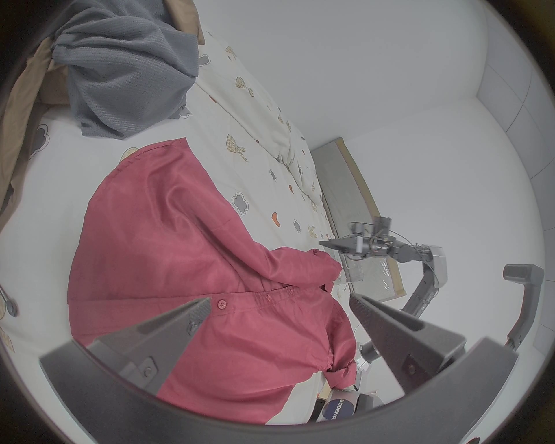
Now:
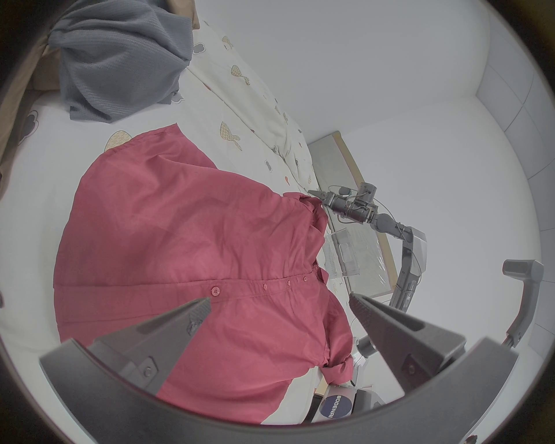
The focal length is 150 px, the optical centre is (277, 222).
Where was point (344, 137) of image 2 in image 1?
[347, 143]
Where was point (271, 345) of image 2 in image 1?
[276, 354]
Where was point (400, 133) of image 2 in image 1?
[402, 139]
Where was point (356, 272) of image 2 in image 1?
[360, 278]
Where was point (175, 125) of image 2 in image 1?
[183, 139]
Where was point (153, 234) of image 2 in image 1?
[162, 249]
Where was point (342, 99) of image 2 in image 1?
[344, 106]
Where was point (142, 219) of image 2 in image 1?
[151, 235]
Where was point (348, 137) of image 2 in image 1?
[351, 144]
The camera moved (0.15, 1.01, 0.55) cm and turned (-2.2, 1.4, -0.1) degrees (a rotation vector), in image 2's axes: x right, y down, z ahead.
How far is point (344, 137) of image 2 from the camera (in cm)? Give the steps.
Same point in image 1: (347, 143)
Lens distortion: too large to triangulate
Depth by eye ≈ 135.1 cm
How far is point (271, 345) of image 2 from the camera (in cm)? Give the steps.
Same point in image 1: (276, 354)
Lens distortion: too large to triangulate
Depth by eye ≈ 20.2 cm
